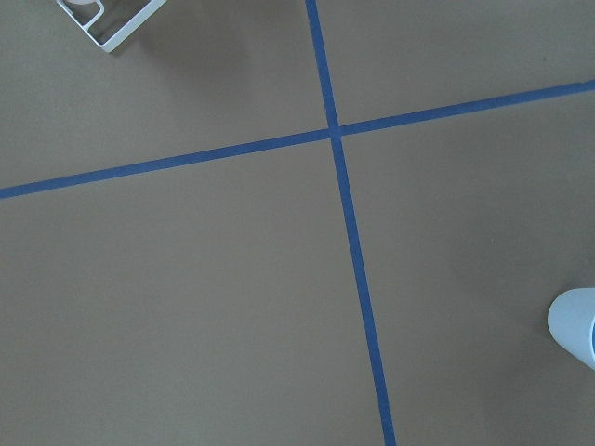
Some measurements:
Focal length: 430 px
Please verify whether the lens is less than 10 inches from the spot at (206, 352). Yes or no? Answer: no
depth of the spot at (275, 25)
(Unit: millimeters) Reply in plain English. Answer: Relative to the camera, the spot at (275, 25) sits at a depth of 411 millimeters.
